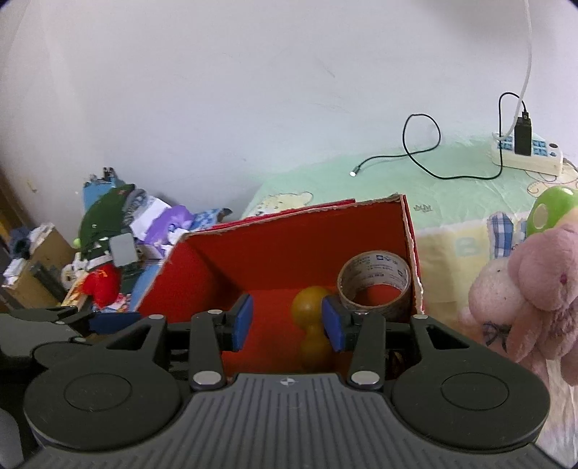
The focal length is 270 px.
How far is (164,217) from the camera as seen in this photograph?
0.664m

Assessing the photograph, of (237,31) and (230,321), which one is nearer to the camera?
(230,321)

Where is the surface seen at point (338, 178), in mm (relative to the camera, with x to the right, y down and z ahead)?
(110, -123, 582)

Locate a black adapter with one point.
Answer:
[523,135]

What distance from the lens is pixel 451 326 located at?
24.2 centimetres

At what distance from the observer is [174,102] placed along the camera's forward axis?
0.619 meters

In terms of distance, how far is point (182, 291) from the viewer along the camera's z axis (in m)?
0.336

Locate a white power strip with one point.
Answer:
(526,160)

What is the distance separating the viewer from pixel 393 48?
424mm

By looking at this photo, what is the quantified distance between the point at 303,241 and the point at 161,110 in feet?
2.027

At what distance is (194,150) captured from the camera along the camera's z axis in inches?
28.01

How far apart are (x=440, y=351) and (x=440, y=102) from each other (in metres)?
0.597

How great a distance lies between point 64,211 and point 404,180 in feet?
5.367

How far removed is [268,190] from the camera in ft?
2.179

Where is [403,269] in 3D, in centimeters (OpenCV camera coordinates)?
(12.5, 3.9, 27.3)

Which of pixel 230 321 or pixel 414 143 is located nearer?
pixel 230 321

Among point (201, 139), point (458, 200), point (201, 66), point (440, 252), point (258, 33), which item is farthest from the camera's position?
point (201, 139)

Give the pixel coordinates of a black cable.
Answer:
[421,148]

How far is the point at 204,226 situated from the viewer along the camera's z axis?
67.5cm

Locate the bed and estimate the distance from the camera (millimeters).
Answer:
[361, 184], 532 millimeters

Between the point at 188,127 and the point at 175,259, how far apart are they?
1.585 ft
